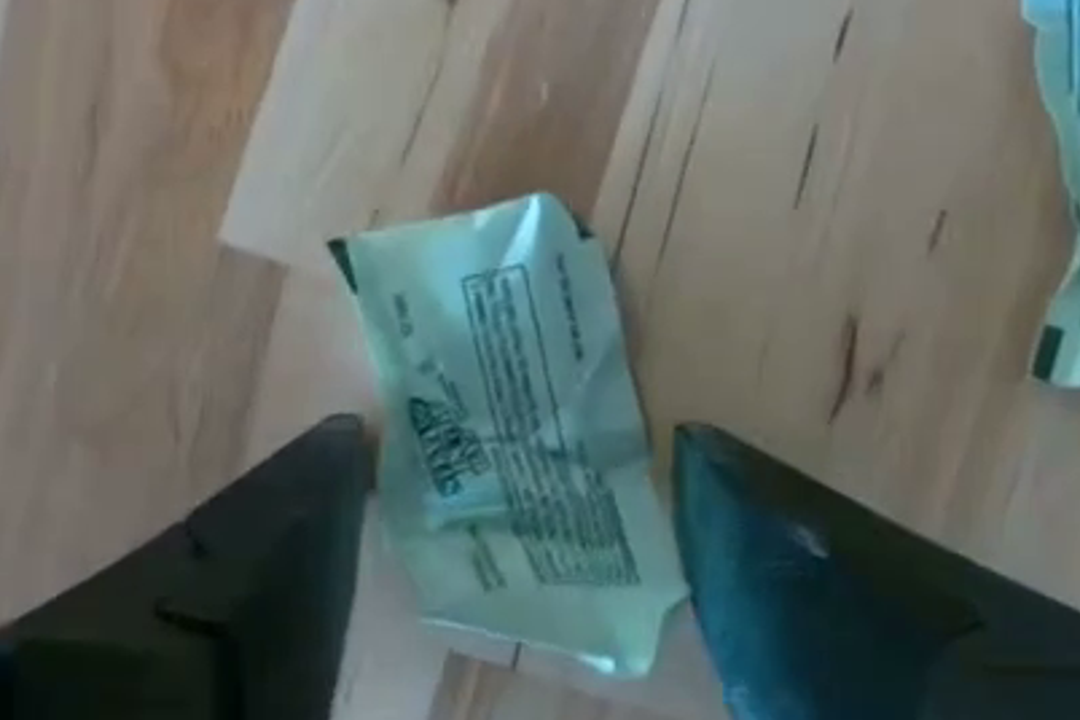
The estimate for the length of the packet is 5.7cm.
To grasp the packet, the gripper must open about 3.3cm.
